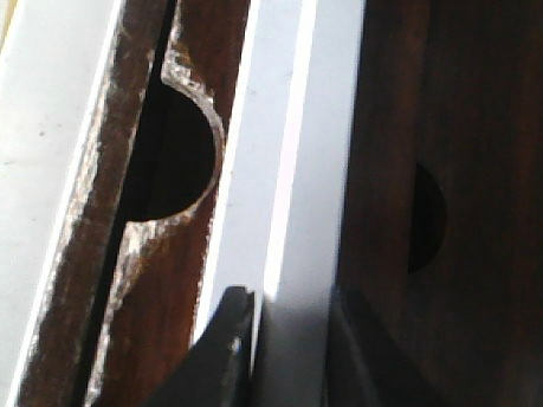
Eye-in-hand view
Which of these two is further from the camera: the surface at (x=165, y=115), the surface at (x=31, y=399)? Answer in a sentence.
Comparing the surface at (x=31, y=399) and the surface at (x=165, y=115), the more distant object is the surface at (x=165, y=115).
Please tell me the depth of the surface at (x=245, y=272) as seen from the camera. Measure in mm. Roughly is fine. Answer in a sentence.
The camera is separated from the surface at (x=245, y=272) by 143mm.
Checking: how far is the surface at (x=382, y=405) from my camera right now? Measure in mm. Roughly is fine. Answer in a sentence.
From the viewpoint of this photo, the surface at (x=382, y=405) is 71mm away.
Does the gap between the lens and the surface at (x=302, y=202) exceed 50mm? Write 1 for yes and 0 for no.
1
